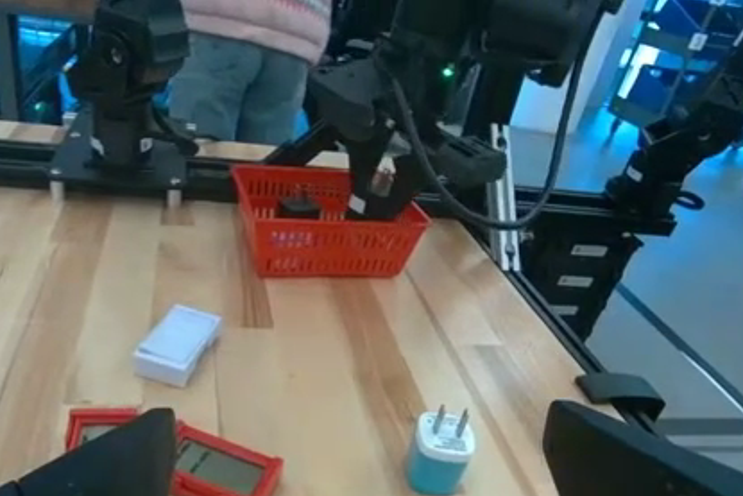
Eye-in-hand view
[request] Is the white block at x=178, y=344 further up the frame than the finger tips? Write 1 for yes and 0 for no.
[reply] 1
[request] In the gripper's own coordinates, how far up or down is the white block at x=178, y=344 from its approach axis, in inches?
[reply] 3.2 in down
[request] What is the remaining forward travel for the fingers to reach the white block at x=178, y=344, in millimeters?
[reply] 241 mm
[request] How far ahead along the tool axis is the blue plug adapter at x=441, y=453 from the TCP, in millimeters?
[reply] 161 mm
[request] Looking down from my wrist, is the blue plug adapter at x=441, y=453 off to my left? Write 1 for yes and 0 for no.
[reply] 0
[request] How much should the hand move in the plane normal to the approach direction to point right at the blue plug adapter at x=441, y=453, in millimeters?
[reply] 54 mm right and 109 mm down
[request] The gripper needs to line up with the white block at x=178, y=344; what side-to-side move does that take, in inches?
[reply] 3.8 in left
